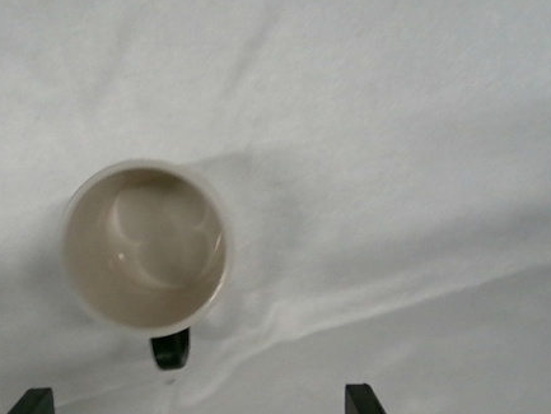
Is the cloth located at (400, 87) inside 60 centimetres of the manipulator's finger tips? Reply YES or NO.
YES
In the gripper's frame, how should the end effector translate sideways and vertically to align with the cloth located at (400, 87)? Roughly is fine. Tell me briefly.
You'd move 13 centimetres to the right and 13 centimetres up.
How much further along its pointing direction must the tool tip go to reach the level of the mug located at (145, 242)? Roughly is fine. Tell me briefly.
Still 18 centimetres.
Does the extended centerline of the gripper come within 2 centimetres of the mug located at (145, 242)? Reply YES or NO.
NO
